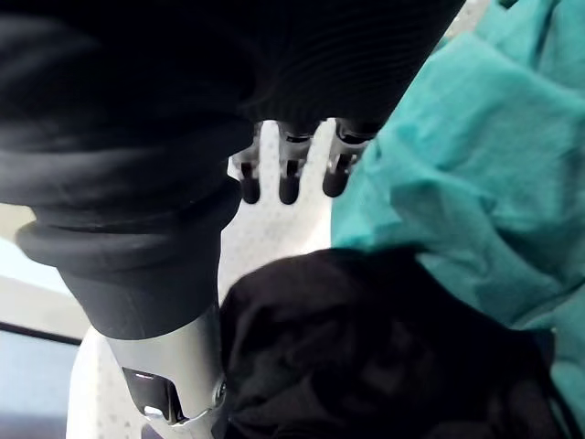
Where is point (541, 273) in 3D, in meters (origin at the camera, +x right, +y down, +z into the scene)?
(0.122, 0.020, 0.131)

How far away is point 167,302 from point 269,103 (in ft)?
0.176

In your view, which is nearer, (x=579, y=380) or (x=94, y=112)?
(x=94, y=112)

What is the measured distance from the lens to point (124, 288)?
2.36 inches

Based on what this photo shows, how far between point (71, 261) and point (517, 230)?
183mm

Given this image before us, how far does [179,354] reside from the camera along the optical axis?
7.4 cm

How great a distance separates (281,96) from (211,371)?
0.078 m

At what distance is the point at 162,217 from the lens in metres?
0.054

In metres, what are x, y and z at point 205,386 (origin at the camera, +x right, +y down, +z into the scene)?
(-0.023, 0.046, 0.082)

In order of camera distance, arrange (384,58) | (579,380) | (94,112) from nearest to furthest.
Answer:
1. (94,112)
2. (384,58)
3. (579,380)

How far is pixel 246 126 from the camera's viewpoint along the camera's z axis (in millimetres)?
60

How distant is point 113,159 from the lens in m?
0.044

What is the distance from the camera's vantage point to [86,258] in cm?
5.4

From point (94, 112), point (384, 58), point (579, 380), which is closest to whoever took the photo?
point (94, 112)

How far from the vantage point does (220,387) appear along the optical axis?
8.8 centimetres

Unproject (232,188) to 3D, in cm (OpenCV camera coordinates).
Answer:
(-1.2, -1.0, 6.6)

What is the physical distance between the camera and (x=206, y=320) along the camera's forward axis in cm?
7.5

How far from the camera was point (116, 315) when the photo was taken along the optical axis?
6.3 centimetres

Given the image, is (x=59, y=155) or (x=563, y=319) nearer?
(x=59, y=155)

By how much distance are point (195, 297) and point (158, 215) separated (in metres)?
0.025

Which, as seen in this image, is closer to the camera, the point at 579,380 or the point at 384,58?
the point at 384,58

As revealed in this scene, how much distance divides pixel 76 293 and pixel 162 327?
2.0 centimetres
